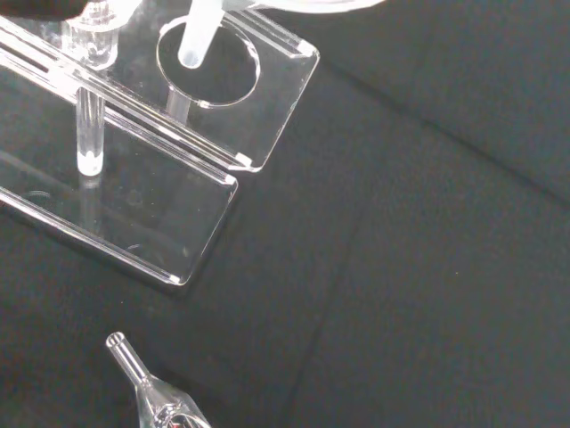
Give me the range from the camera to the surface at (3, 250). I need it in metres. Reply in plain English.
=> In camera coordinates, the surface at (3, 250) has a depth of 0.364 m.
Give me the range from the camera to the surface at (510, 322). I need it in metres. Reply in plain English.
=> In camera coordinates, the surface at (510, 322) has a depth of 0.480 m.
Give me the range from the camera to the surface at (185, 370). I need it in metres. Reply in plain English.
=> In camera coordinates, the surface at (185, 370) has a depth of 0.376 m.
Give me the range from the camera to the surface at (265, 316). I need it in metres. Reply in plain English.
=> In camera coordinates, the surface at (265, 316) has a depth of 0.408 m.
Give me the range from the camera to the surface at (10, 61). I need it in metres. Reply in plain English.
=> In camera coordinates, the surface at (10, 61) has a depth of 0.408 m.
Give me the range from the camera to the surface at (255, 148). I need it in metres. Reply in plain English.
=> In camera coordinates, the surface at (255, 148) has a depth of 0.239 m.
